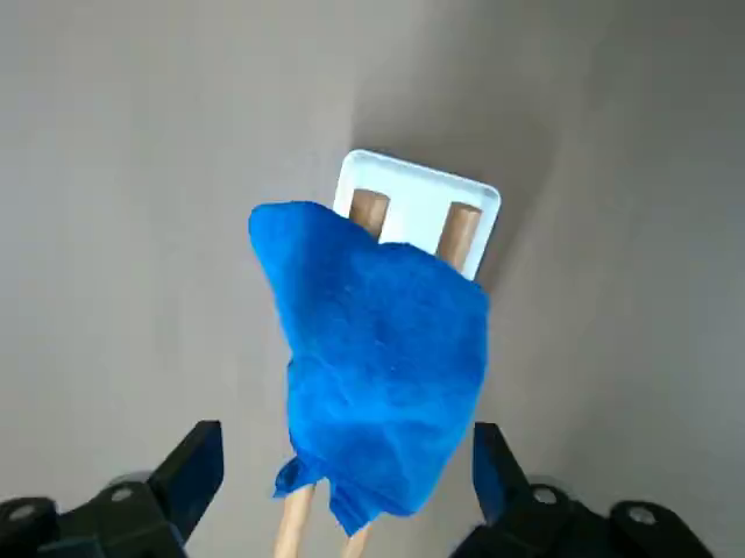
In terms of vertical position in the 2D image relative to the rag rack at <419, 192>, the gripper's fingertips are further down.
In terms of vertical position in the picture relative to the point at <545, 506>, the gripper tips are further up.
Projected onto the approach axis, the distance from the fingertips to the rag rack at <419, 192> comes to 16.5 cm.
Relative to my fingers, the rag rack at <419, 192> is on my right.
